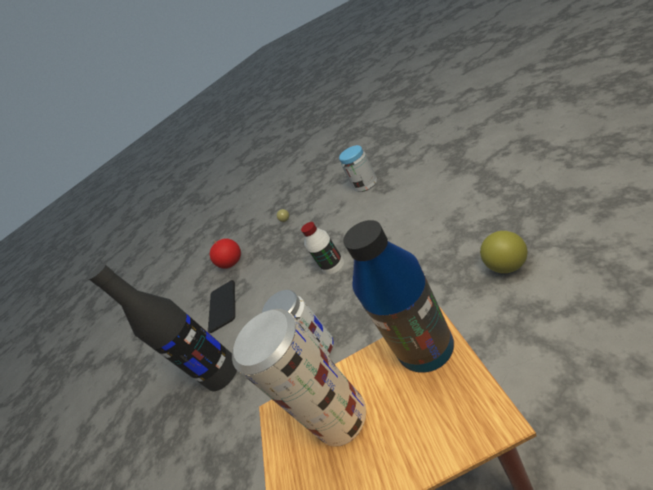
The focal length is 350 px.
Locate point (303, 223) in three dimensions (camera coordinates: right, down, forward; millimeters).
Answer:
(-64, -59, 961)

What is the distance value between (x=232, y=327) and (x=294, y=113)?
1.363m

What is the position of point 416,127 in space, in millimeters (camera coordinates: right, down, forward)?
(270, -351, 1055)

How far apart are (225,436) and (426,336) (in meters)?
0.448

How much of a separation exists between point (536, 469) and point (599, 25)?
117.5 centimetres

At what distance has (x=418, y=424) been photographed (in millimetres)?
288

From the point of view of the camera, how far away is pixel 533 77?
94.3 cm

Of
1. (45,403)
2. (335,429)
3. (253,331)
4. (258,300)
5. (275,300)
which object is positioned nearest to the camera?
(253,331)

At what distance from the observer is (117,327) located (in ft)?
3.402

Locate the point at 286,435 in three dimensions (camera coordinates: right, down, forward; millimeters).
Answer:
(-38, 182, 337)

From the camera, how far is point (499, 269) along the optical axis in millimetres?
524

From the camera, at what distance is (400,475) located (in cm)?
26.8

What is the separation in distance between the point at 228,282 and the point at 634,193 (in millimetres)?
834

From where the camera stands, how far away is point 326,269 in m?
0.739

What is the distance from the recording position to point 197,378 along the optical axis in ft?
2.075

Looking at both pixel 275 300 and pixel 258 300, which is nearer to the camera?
pixel 275 300

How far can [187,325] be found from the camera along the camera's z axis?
59.6cm

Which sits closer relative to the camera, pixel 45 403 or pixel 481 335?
pixel 481 335

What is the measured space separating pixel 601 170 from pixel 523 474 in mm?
541

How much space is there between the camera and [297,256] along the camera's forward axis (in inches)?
33.82

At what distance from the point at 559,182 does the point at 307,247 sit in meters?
0.479

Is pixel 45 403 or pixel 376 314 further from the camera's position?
pixel 45 403

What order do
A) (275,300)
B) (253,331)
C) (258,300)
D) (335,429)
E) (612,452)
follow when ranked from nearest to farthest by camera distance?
(253,331) < (335,429) < (612,452) < (275,300) < (258,300)
